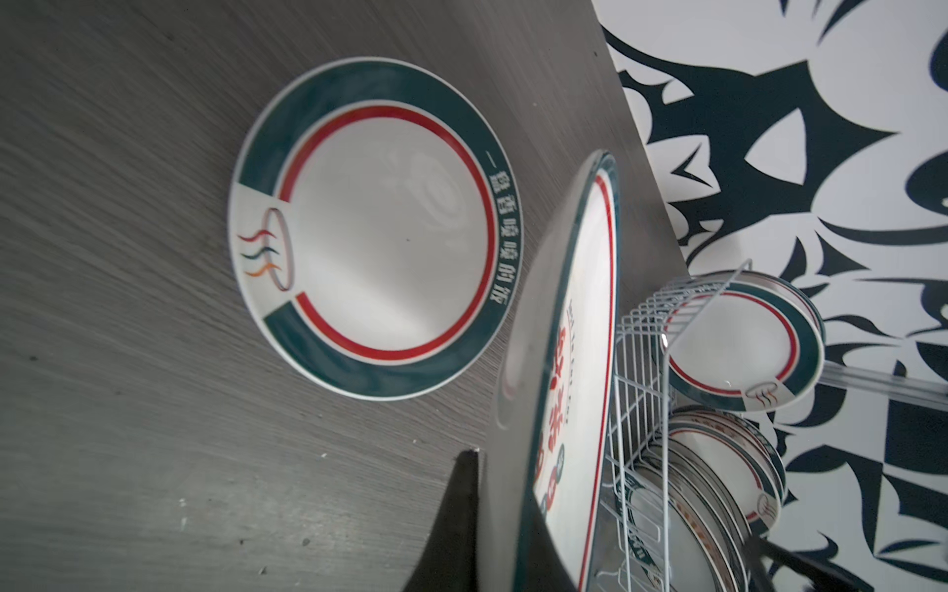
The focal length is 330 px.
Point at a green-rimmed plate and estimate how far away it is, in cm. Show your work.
Position in the image: (375, 230)
Edges: (227, 234), (521, 224)
Span in pixels = sqrt((521 - 227)^2 + (234 - 224)^2) = 294 px
Actual span ≈ 19.6 cm
Depth = focal length * actual span / span in pixels = 330 * 19.6 / 294 = 22.0 cm
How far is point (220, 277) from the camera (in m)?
0.174
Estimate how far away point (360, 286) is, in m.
0.206
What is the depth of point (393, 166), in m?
0.210
